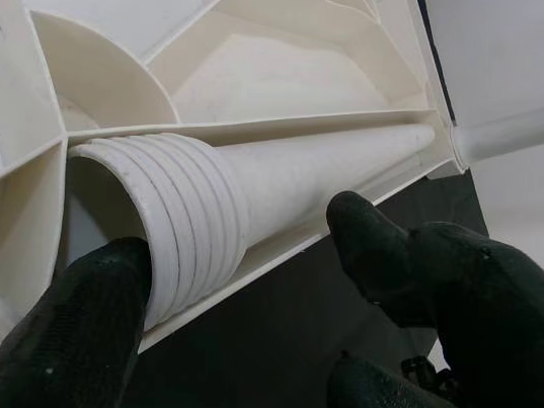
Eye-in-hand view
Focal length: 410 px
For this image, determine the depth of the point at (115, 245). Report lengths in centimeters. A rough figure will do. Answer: Approximately 8 cm.
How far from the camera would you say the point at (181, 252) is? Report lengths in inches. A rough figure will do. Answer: Approximately 3 in.
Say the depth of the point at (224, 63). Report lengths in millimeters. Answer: Approximately 180 mm.
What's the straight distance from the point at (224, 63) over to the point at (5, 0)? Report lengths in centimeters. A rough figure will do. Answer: Approximately 9 cm.
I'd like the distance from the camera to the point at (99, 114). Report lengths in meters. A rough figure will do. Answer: Approximately 0.13 m.
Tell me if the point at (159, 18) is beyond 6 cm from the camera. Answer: Yes.
